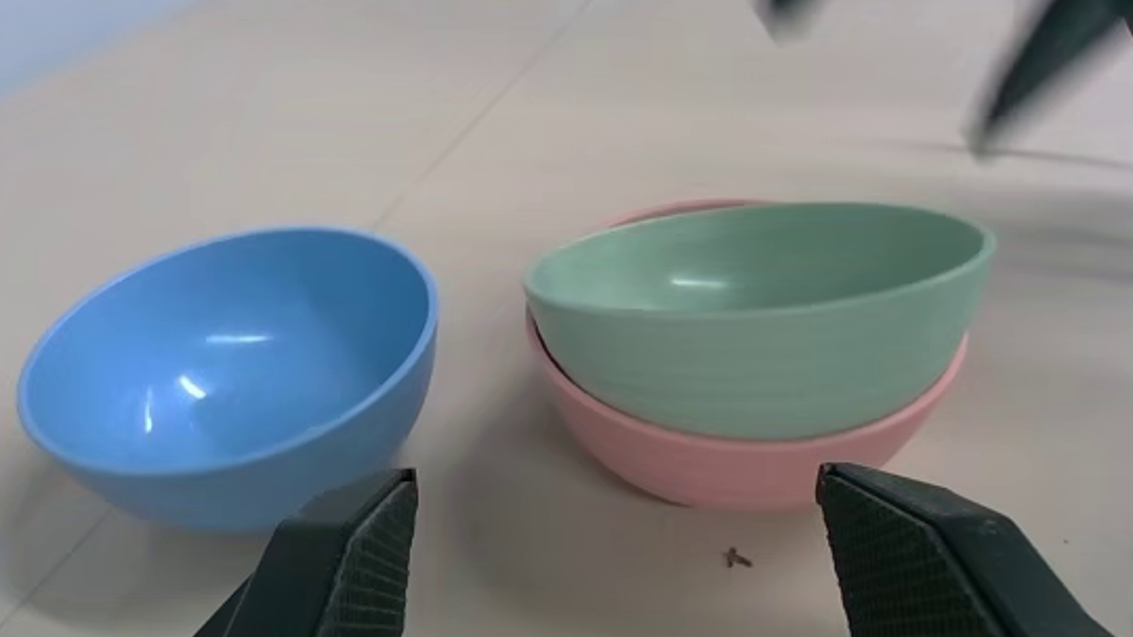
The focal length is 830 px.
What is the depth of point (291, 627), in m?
0.066
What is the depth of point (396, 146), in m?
0.522
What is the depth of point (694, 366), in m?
0.212
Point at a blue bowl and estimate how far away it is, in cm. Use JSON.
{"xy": [232, 371], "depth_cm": 33.4}
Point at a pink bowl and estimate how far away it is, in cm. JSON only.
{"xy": [753, 465], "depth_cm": 22.8}
